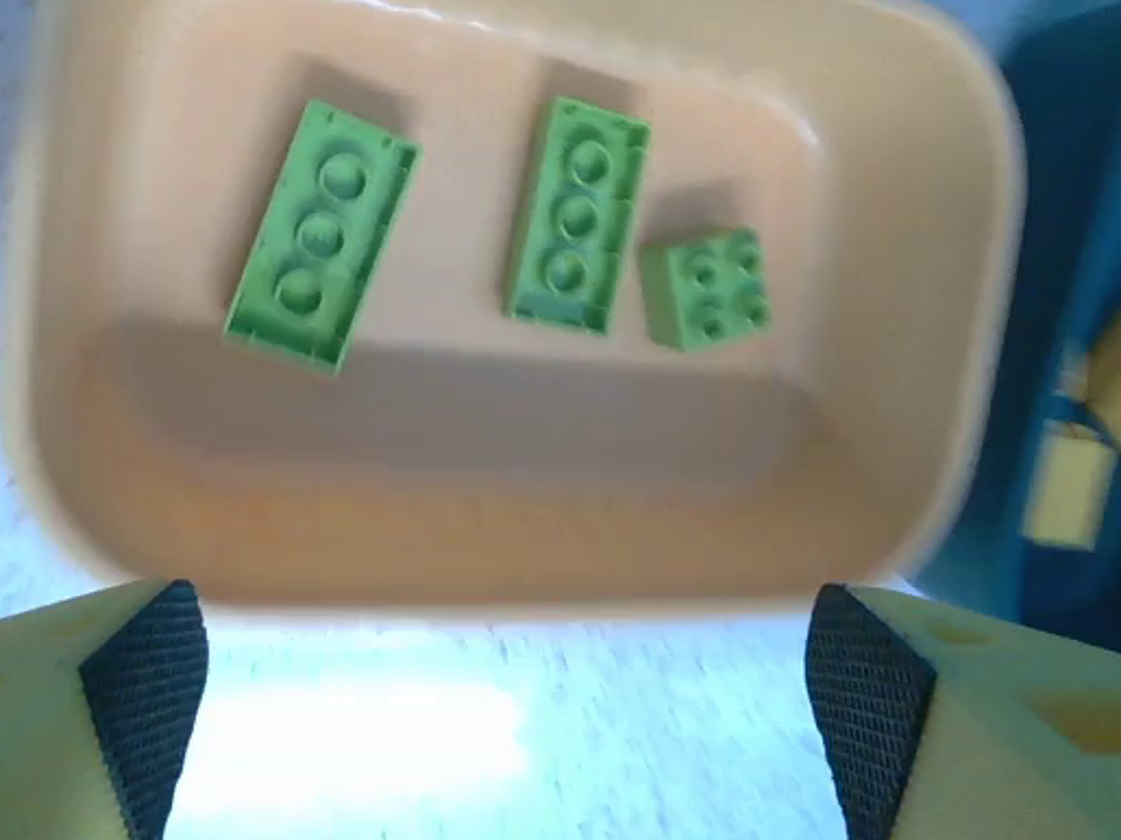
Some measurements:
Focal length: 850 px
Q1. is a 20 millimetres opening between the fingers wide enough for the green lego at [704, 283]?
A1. nope

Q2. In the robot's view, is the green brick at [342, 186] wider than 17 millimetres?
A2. yep

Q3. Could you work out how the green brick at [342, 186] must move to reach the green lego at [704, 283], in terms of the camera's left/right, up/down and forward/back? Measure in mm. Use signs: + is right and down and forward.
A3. 101, 24, 27

